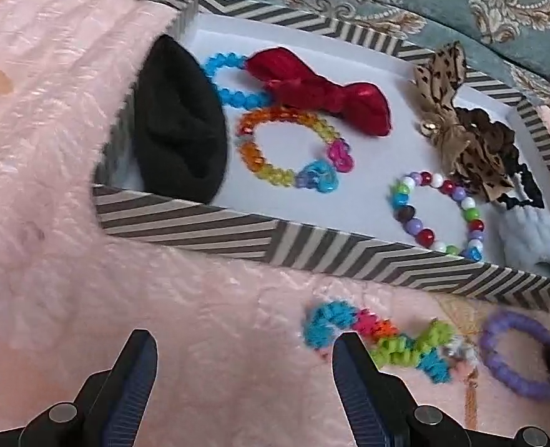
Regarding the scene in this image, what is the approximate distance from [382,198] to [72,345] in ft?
0.60

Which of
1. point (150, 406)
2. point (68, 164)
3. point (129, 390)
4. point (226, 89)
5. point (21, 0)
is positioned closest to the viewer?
point (129, 390)

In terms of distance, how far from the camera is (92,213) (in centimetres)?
17.2

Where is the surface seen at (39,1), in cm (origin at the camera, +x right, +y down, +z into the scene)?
(-22.9, -23.1, 28.8)

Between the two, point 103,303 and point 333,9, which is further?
point 333,9

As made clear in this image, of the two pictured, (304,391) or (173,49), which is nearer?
(304,391)

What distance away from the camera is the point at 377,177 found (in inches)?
9.21

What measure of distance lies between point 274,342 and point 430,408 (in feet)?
0.30

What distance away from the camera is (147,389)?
98 millimetres

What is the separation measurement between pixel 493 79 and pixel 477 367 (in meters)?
0.28

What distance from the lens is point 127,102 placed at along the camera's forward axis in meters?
0.18

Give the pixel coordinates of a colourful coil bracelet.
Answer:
(384,340)

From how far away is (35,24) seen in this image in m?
0.27

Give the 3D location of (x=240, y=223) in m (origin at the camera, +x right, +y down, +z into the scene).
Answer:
(-0.014, 0.000, 0.153)

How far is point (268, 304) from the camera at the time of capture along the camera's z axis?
0.17 m

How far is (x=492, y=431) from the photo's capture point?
15.2 cm

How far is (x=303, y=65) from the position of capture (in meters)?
0.26

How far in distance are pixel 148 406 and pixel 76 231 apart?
88 millimetres
